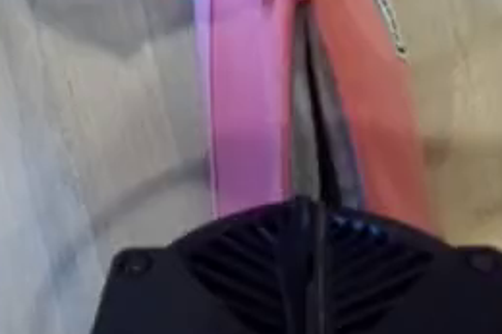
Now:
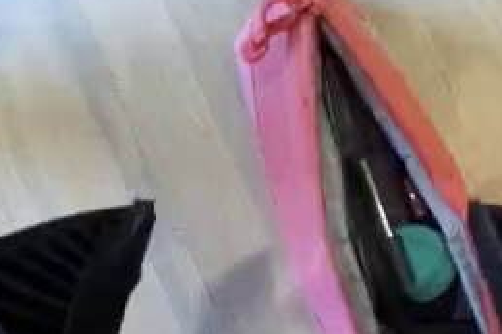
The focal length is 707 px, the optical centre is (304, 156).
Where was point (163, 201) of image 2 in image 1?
[63, 141]
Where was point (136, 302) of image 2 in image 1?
[7, 262]
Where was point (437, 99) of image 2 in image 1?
[449, 82]
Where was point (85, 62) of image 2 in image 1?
out of view
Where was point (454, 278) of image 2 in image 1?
out of view
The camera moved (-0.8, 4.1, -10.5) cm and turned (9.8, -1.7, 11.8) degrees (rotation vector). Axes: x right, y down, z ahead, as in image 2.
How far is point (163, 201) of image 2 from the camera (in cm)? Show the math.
In image 1: (63, 141)
Lens distortion: small
With the camera's turn undone = (63, 141) rotated by (-9.8, 1.7, -11.8) degrees = (97, 310)
Parallax in y = 310 - 201 = 109 px
Pixels from centre = 310 - 156 = 154 px
Depth = (focal length · move down - pixels from centre · move ahead) / parallax = (707 · 4.1 - 154 · (-10.5)) / 109 = (2898.7 - (-1617)) / 109 = 4515.7 / 109 = 41.4 cm
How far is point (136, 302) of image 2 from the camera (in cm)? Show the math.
In image 1: (7, 262)
Lens distortion: small
With the camera's turn undone = (7, 262) rotated by (-9.8, 1.7, -11.8) degrees = (59, 447)
Parallax in y = 447 - 302 = 145 px
Pixels from centre = 447 - 156 = 291 px
Depth = (focal length · move down - pixels from centre · move ahead) / parallax = (707 · 4.1 - 291 · (-10.5)) / 145 = (2898.7 - (-3055.5)) / 145 = 5954.2 / 145 = 41.1 cm
